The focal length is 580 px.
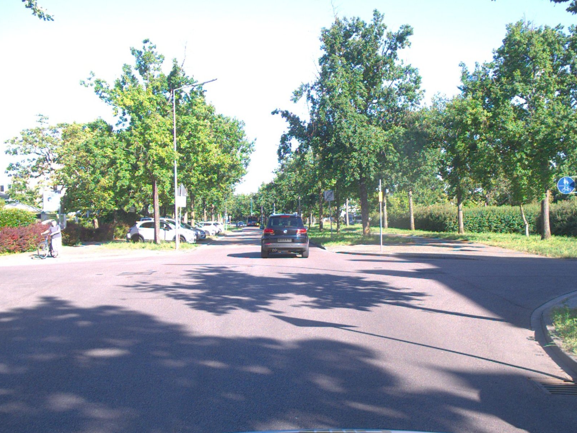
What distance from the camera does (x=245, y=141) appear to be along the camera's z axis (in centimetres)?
4950

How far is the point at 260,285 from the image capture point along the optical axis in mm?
12520

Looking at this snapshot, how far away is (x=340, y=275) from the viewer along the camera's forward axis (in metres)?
14.5

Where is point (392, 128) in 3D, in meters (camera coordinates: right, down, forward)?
(5.61, -4.49, 31.07)

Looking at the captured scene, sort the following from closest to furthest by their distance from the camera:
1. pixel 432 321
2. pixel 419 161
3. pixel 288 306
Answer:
pixel 432 321, pixel 288 306, pixel 419 161

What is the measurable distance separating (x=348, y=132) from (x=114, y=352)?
25.1 m

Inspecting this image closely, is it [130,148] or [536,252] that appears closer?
[536,252]

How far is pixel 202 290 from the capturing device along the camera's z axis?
12.2 meters

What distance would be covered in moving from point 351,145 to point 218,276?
2113cm

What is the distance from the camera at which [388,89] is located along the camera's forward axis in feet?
104

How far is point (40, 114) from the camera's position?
44769mm

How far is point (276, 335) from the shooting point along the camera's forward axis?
24.1 ft

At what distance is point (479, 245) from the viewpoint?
2646cm

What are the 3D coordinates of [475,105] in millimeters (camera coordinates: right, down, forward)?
(8317, -4696, 25469)

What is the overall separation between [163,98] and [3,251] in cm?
1124

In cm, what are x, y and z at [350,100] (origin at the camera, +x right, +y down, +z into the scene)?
(354, -632, 3318)

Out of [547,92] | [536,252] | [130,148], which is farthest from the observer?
[130,148]

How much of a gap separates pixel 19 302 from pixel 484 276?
10.1 m

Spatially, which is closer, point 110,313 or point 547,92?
point 110,313

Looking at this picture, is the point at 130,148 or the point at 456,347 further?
the point at 130,148

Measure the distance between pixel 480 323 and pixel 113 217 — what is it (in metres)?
52.3

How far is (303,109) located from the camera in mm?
32447

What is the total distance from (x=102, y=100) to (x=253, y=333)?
2837 cm
